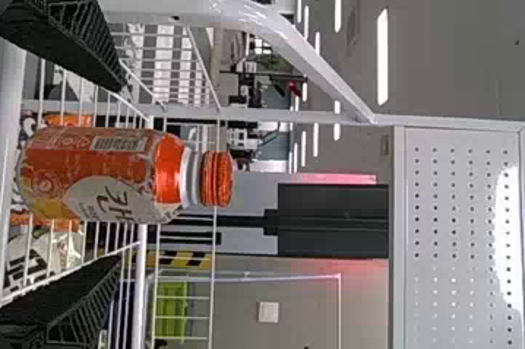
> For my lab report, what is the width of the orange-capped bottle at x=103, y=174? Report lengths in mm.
59 mm
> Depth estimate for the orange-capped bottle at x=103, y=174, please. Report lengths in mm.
189 mm
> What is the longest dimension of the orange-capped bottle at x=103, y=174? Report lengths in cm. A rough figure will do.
13 cm
